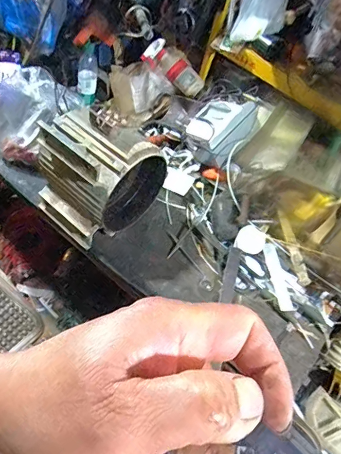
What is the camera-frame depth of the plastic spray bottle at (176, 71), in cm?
124.3
